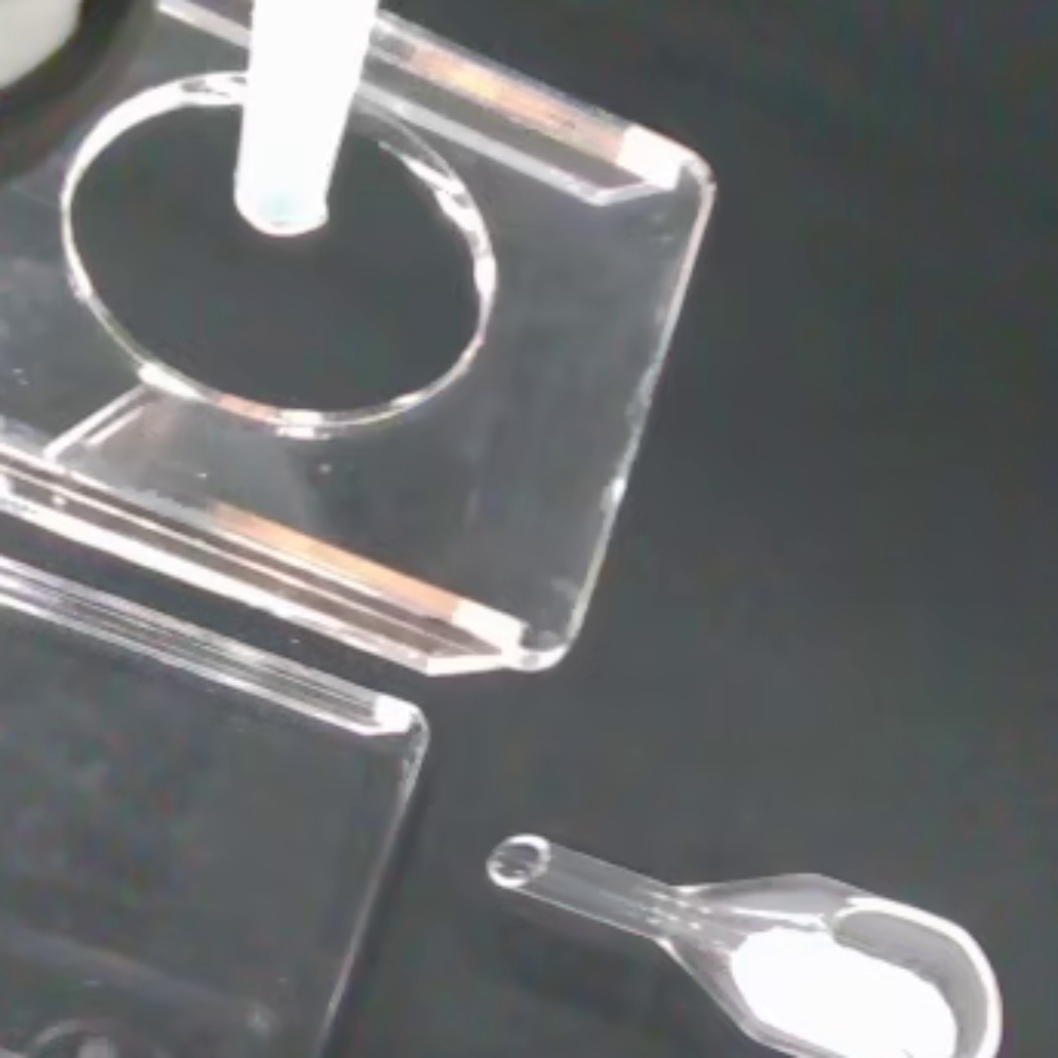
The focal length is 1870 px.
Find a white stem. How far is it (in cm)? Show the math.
Location: (290, 84)
Edges: (246, 79), (356, 95)
Apparent size = √((356 - 246)² + (95 - 79)²) = 111 px
Actual size ≈ 1.1 cm
Depth = focal length · actual size / apparent size = 1870 · 1.1 / 111 = 18.5 cm
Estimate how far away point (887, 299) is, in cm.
47.0
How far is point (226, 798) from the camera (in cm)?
35.8
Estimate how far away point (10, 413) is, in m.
0.182
